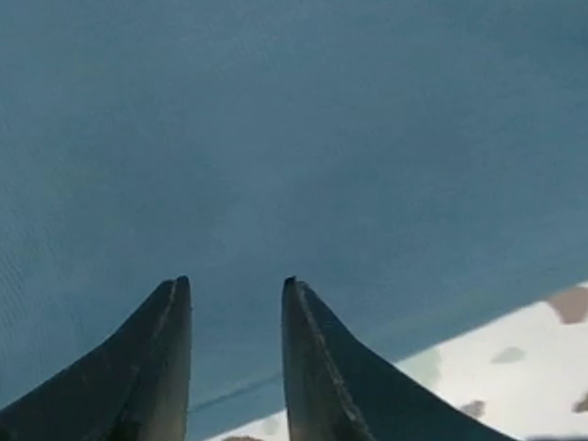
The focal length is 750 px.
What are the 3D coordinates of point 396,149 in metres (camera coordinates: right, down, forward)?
(0.025, -0.017, 0.185)

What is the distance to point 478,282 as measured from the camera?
20.2 centimetres

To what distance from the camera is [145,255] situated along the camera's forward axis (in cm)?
19.0

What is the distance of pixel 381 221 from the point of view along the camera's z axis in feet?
0.630

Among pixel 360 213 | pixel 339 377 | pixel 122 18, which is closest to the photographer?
pixel 339 377

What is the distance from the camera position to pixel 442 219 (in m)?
0.194

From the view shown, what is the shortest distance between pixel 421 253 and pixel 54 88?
0.330 feet

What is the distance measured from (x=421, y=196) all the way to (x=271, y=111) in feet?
0.145

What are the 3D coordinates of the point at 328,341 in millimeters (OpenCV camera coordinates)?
(5, 17, 108)

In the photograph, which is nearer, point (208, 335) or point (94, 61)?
point (94, 61)

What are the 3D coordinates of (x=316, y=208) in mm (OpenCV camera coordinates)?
(5, -3, 189)

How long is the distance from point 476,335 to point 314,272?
50 millimetres

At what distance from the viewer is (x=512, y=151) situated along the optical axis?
0.188m

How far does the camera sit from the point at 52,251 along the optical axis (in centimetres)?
18.7

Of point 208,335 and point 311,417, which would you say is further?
point 208,335

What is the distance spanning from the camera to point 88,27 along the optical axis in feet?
0.547

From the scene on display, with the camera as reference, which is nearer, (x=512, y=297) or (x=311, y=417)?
(x=311, y=417)

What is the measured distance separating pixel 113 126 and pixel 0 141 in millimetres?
27

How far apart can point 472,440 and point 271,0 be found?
0.120 m

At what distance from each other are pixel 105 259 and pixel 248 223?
38mm

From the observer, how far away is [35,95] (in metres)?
0.171

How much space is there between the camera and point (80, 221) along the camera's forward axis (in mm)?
184

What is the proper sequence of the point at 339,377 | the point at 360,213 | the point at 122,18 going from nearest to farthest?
the point at 339,377
the point at 122,18
the point at 360,213
